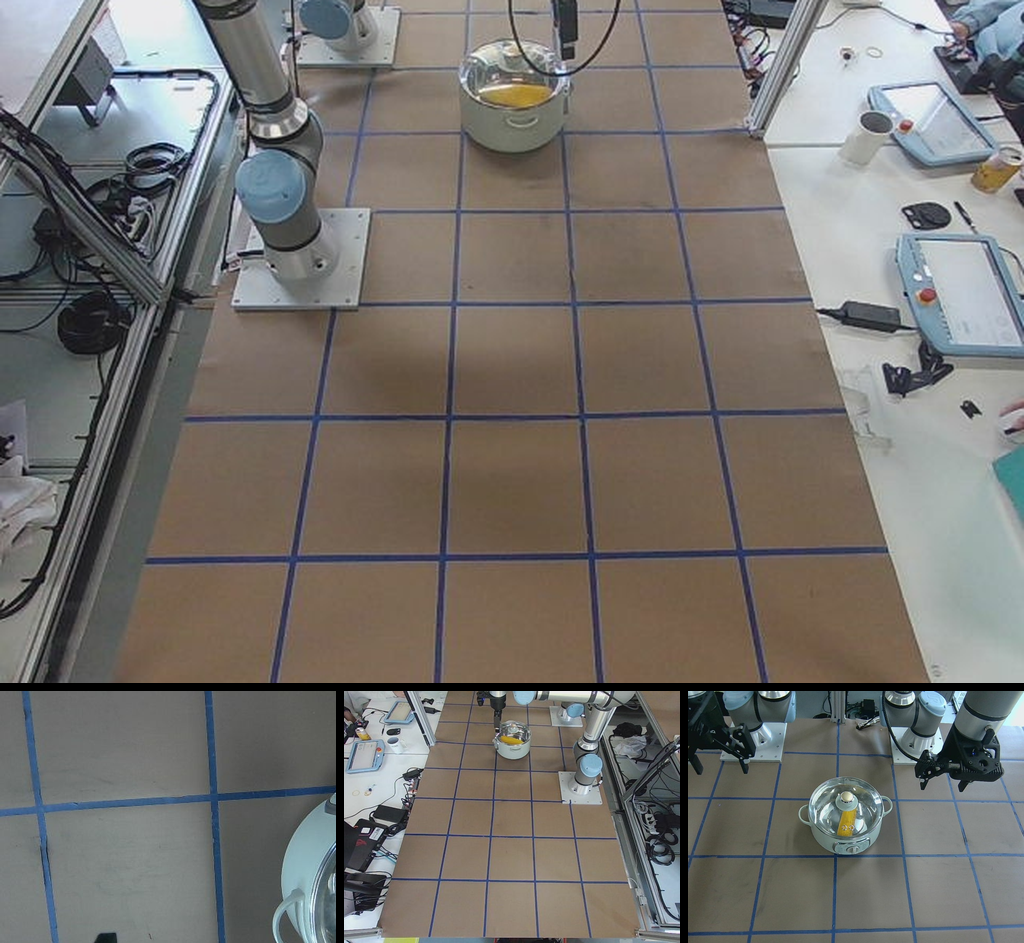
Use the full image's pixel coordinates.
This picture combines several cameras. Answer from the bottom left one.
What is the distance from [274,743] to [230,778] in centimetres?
7.5

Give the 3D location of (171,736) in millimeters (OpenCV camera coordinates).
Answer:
(4, -108, 470)

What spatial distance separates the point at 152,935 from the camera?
51.1 cm

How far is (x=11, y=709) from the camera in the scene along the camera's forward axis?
1.586 ft

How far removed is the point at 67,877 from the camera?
1.673 feet

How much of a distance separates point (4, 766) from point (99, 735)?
13.6 cm

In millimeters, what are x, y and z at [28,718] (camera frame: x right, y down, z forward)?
(-185, -131, 483)

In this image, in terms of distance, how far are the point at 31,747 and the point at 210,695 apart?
0.821ft

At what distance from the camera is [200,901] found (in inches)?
19.62

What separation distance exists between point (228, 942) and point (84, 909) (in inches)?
8.27

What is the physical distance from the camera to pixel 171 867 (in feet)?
1.62

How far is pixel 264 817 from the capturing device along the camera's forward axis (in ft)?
1.56

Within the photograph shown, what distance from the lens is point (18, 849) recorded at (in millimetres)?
510

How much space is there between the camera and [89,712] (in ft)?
1.56

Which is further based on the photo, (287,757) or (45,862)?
(45,862)

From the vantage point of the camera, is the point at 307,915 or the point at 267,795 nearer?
the point at 307,915

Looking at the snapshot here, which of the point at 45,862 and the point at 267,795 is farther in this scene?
the point at 45,862
